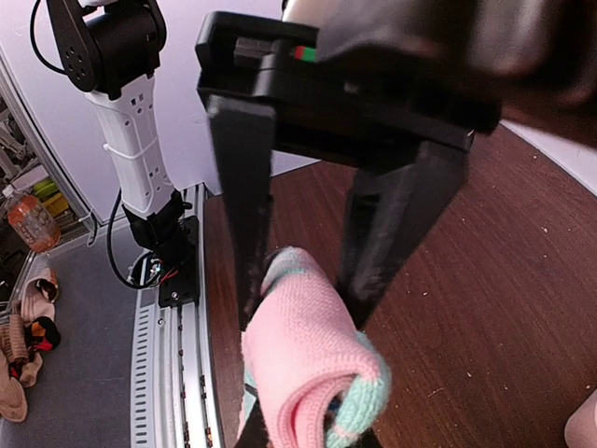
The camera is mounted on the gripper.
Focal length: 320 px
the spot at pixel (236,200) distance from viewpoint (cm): 8.8
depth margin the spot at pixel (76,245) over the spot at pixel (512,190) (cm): 15.5
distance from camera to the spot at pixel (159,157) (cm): 35.1
